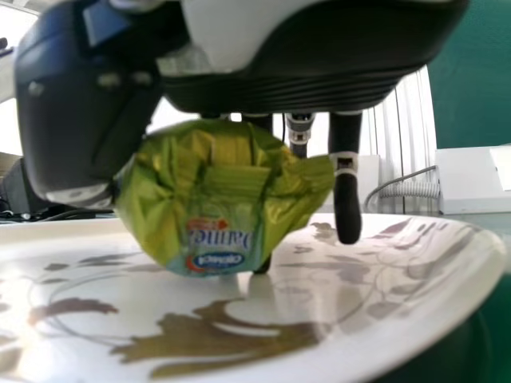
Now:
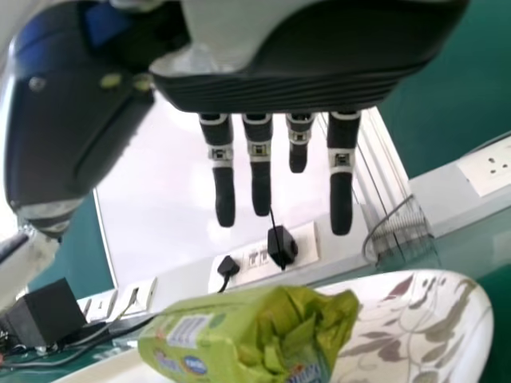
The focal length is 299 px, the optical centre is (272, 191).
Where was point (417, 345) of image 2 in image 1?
[389, 276]
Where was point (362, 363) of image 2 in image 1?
[314, 276]
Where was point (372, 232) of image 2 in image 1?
[381, 187]
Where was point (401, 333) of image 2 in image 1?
[374, 263]
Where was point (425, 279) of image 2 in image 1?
[423, 224]
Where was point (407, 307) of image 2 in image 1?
[393, 247]
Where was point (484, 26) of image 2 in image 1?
out of view
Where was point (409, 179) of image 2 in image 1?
[437, 149]
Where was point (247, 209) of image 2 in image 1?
hidden
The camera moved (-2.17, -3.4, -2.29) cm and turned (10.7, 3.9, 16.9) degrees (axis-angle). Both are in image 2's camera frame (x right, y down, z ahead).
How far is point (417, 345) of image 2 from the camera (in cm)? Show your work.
Match in image 1: (389, 276)
Lens distortion: too large to triangulate
Depth ≈ 11.3 cm
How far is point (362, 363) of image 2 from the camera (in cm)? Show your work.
Match in image 1: (314, 276)
Lens distortion: too large to triangulate
Depth ≈ 12.1 cm
